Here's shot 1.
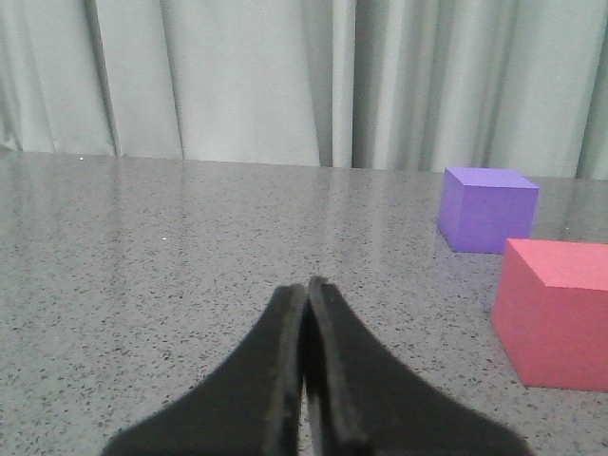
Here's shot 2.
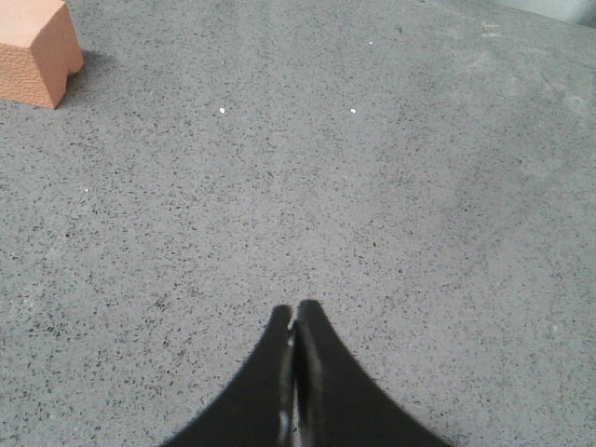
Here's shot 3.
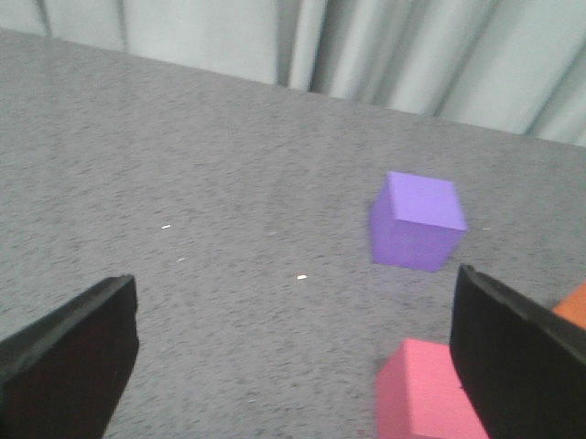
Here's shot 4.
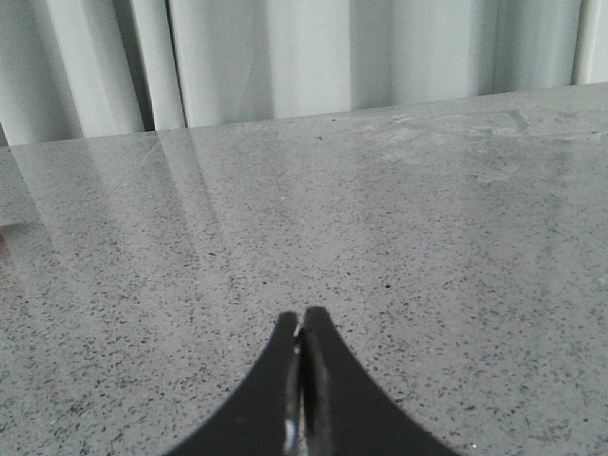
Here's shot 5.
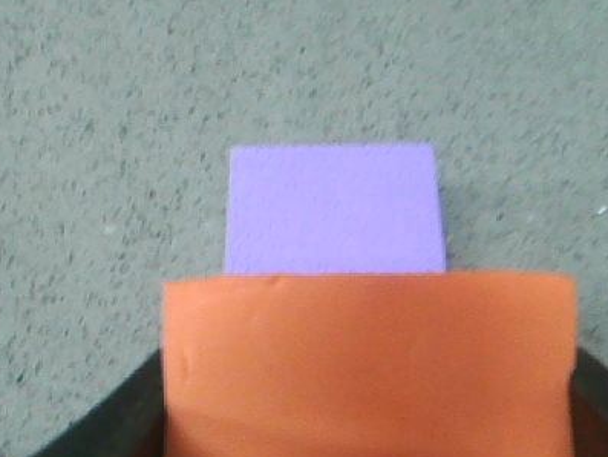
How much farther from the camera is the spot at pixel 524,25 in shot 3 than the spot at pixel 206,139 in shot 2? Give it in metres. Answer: 0.152 metres
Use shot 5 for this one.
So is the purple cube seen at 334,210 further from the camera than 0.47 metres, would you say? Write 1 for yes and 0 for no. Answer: 0
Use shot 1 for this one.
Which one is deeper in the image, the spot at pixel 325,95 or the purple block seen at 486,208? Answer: the spot at pixel 325,95
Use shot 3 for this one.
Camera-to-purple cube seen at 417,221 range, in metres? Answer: roughly 0.369 metres
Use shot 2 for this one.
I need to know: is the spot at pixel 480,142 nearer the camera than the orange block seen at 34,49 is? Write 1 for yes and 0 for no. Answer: 0
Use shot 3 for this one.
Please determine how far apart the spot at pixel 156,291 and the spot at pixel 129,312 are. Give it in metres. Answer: roughly 0.263 metres
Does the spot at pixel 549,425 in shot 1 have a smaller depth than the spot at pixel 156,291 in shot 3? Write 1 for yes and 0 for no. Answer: 1
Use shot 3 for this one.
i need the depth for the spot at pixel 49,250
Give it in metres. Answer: roughly 0.356 metres
